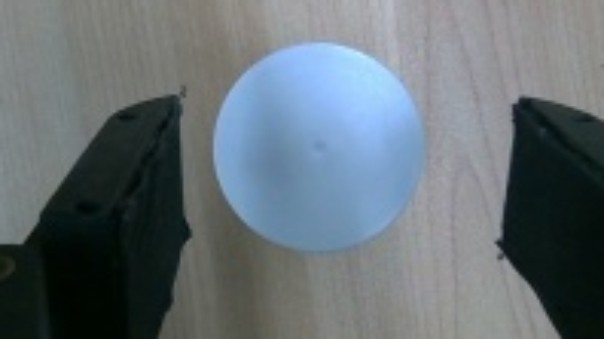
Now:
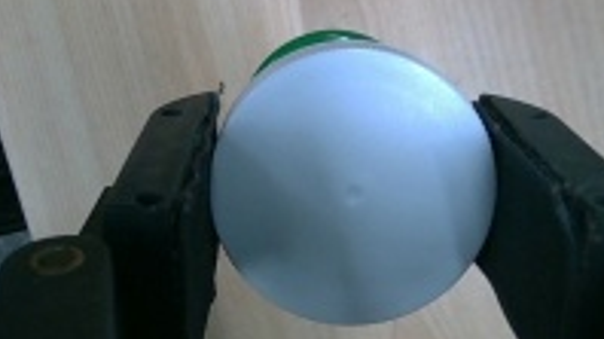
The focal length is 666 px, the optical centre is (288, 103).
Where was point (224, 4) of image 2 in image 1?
out of view
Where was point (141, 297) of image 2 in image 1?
on the gripper
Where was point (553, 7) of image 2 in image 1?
out of view
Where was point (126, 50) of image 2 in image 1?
out of view
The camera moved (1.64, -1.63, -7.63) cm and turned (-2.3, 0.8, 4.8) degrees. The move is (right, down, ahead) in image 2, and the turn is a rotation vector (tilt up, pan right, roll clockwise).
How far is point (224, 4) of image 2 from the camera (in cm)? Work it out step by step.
Same point in image 1: out of view, so can't triangulate
Estimated depth ≈ 25.0 cm
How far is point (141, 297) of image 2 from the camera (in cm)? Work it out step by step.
Same point in image 1: it moves with the camera, so can't triangulate
Estimated depth ≈ 7.5 cm
